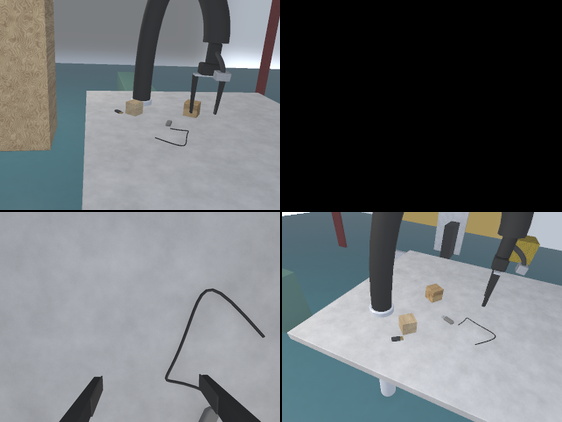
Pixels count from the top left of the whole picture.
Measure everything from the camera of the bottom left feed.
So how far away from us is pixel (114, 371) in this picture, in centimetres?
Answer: 20.7 cm
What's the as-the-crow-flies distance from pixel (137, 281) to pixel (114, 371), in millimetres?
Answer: 114 mm
